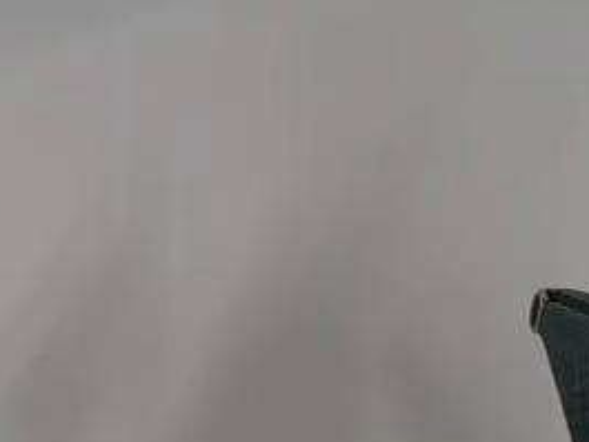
From where the picture was taken, the point at (63, 425) is about 6.9 inches away.
The depth offset of the point at (123, 258) relative to the point at (76, 414) is 1.4 inches.
The estimated depth of the point at (174, 423) from the camera is 7.1 inches.
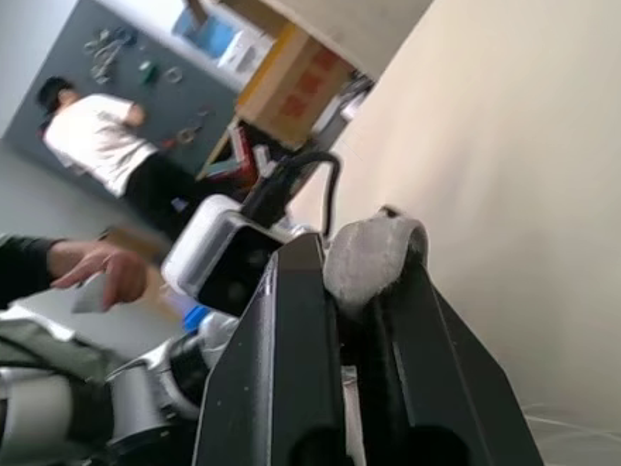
From where the picture was taken, the point at (181, 343) is about 15.6 inches away.
The depth offset of the point at (346, 16) relative to the point at (4, 421) is 28.6 inches.
The estimated depth of the point at (154, 418) from the camera is 14.9 inches.
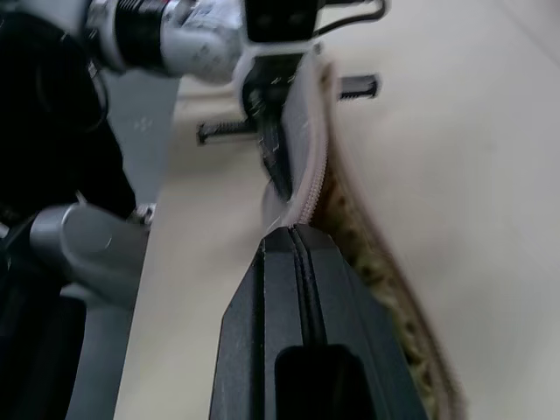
From where the picture was taken, the point at (270, 171) is about 6.9 inches away.
The estimated depth of the point at (346, 288) from the camera is 2.6 inches.
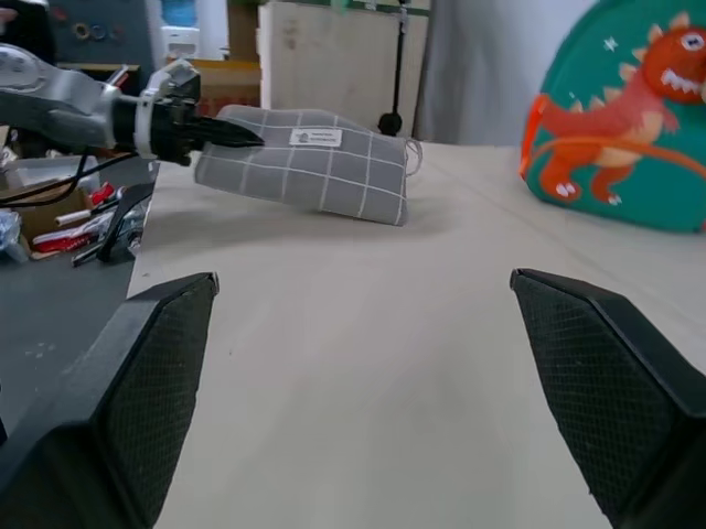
From where the picture was taken, the point at (137, 136) is about 16.0 inches away.
The estimated depth of the point at (676, 112) from the camera is 18.4 inches.
